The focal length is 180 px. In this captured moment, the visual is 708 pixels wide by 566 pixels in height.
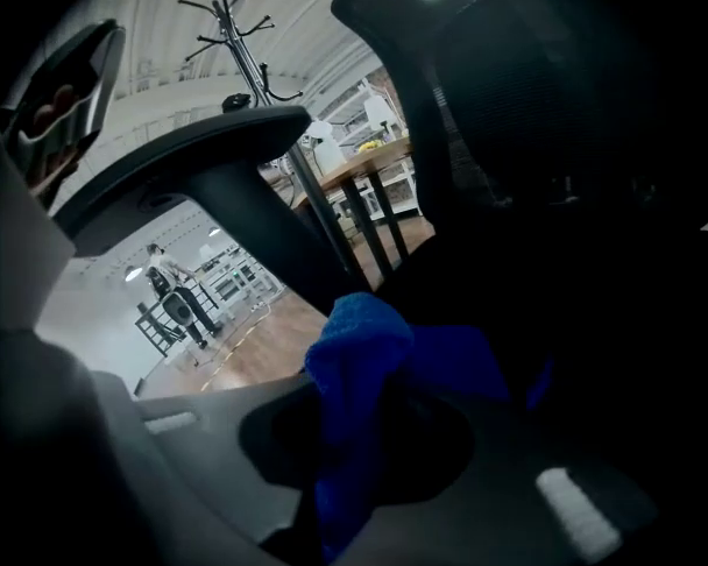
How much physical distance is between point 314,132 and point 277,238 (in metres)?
0.91

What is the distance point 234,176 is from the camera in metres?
0.11

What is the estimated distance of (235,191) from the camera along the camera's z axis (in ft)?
0.38

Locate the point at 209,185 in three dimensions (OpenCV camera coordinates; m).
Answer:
(-0.111, -0.074, 0.103)

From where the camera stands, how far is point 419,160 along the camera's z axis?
19.9 cm

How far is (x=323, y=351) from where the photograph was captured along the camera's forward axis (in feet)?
0.25

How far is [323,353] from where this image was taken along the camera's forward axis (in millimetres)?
77

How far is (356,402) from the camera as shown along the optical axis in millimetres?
77

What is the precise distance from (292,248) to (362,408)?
0.425 feet

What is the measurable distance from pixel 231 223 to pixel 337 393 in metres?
0.14

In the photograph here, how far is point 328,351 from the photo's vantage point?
7.7cm

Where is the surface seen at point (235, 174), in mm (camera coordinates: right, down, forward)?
(-94, -85, 111)

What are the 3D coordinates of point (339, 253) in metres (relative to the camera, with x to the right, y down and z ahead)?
(-0.047, -0.095, 0.557)

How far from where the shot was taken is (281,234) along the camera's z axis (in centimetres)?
14.0

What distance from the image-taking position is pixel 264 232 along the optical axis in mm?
134
